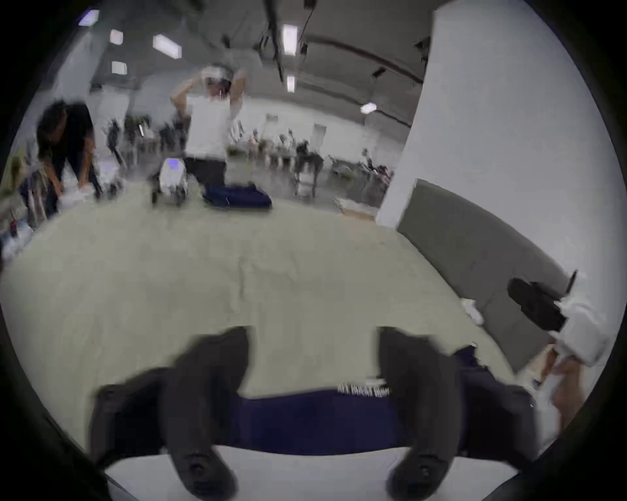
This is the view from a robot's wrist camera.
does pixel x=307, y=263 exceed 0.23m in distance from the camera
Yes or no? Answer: yes
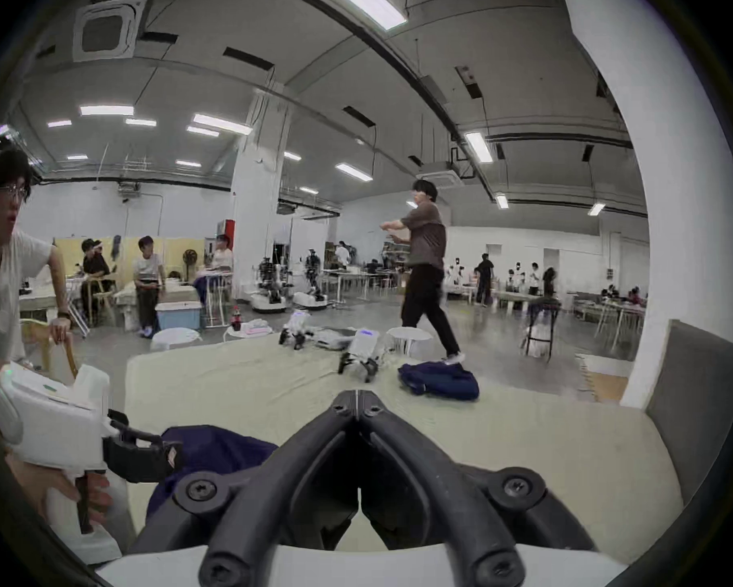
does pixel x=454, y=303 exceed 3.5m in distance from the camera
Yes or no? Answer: yes
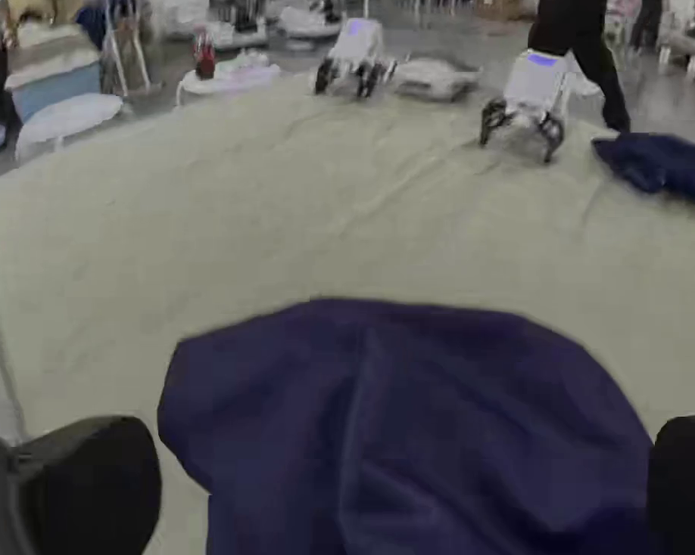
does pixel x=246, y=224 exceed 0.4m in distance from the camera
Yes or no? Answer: yes
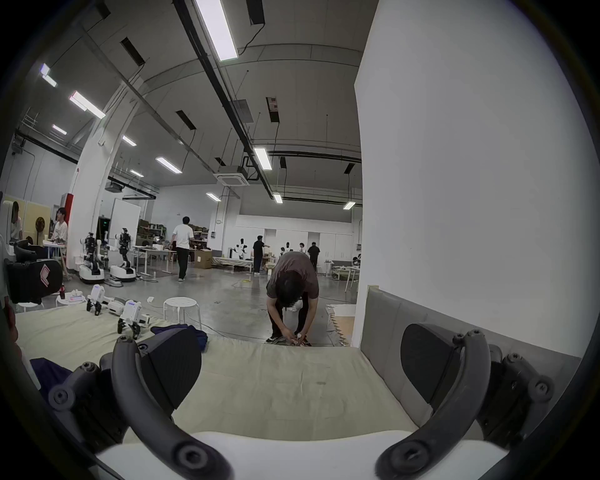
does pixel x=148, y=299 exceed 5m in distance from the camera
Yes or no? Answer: no
